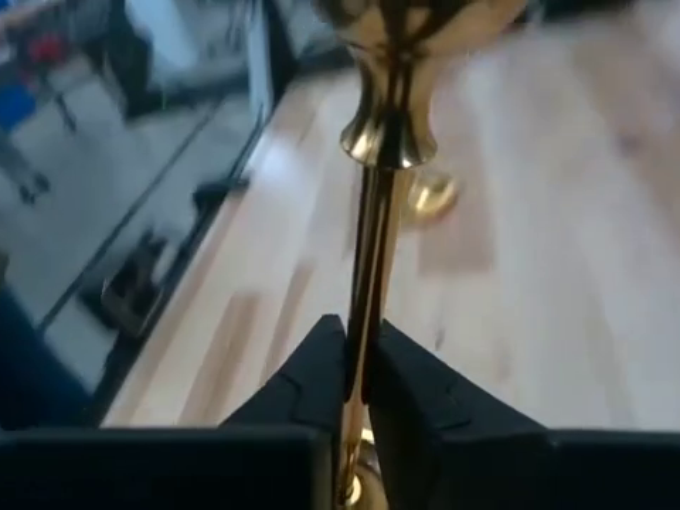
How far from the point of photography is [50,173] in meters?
2.912

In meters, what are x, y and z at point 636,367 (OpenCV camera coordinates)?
(0.131, 0.050, 0.210)

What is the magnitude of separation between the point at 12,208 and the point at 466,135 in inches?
120.98

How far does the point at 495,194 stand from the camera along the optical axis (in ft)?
1.080

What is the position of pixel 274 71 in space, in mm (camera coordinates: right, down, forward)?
(-90, -247, 614)

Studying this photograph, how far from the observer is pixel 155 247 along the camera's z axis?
346mm

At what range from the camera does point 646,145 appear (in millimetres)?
324

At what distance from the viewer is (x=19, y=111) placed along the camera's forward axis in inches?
109.27

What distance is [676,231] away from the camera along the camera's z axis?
26.1 cm

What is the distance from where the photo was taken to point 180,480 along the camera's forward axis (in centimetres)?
3.5

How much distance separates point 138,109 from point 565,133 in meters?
0.589

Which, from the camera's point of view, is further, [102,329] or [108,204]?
[108,204]

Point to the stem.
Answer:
(370,284)

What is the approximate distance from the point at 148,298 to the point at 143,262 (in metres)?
0.026

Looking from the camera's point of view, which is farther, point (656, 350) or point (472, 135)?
point (472, 135)

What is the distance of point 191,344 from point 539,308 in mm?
211

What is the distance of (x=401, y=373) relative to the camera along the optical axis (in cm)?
7.5

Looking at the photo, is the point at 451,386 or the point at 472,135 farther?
the point at 472,135
